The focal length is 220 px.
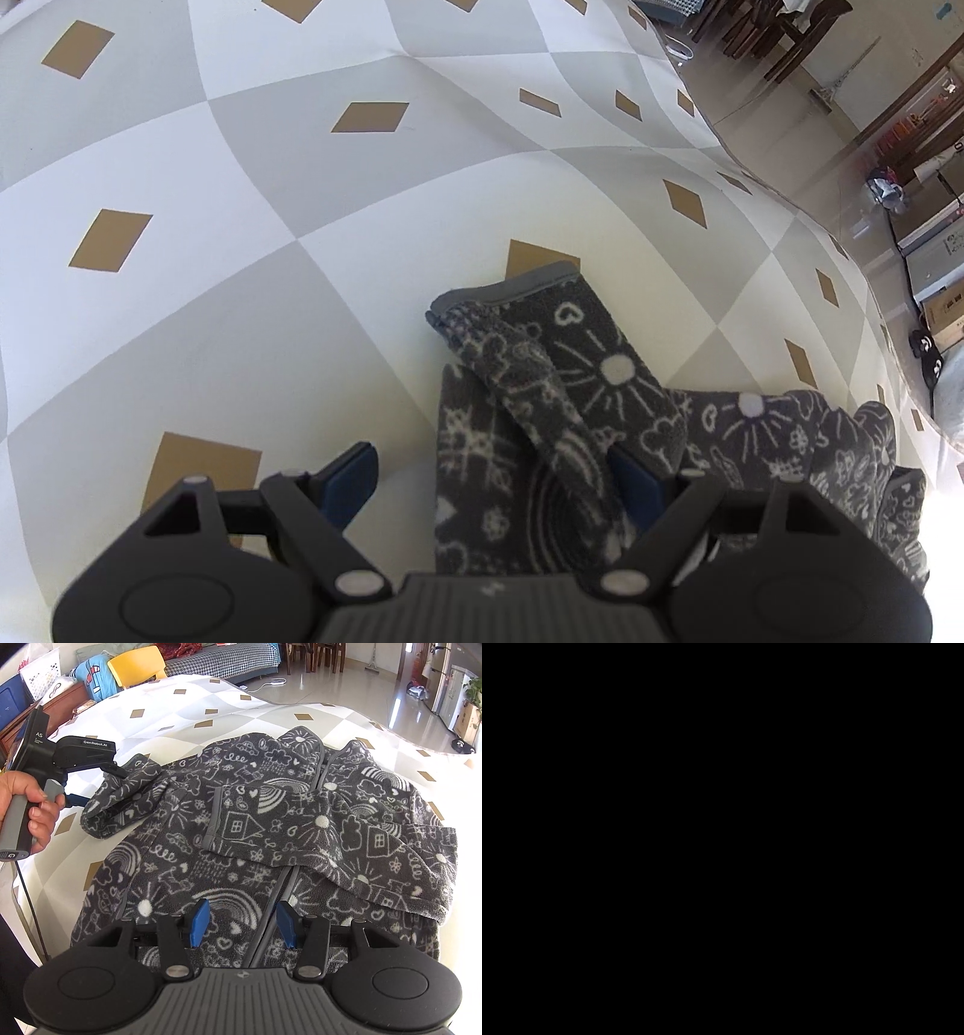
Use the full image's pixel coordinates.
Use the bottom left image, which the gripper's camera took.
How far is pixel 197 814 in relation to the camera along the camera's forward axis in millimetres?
271

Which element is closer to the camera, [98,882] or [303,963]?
[303,963]

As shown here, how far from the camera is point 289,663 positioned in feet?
5.156

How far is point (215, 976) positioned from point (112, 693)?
103.1 cm

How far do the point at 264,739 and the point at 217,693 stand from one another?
595mm

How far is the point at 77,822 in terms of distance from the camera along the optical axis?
1.004ft

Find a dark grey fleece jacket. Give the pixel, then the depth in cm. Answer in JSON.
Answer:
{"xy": [241, 830], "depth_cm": 25.7}

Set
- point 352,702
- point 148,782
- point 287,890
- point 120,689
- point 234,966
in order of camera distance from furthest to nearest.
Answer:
point 352,702, point 120,689, point 148,782, point 287,890, point 234,966

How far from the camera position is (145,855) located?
0.221 meters

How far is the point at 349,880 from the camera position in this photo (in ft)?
0.682

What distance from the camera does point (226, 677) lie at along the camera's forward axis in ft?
3.828

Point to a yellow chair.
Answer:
(135, 664)

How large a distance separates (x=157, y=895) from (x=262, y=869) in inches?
4.15

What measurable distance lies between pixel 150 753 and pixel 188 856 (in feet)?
0.938

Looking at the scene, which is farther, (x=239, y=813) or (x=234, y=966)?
(x=239, y=813)

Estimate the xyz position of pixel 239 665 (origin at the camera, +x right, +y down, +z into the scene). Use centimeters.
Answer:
(-2.2, -133.9, 119.8)

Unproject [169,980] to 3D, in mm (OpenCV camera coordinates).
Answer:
(-20, 36, 53)

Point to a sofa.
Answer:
(226, 658)

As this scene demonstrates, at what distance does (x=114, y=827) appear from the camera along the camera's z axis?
27.5 cm

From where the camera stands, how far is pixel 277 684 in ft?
4.705
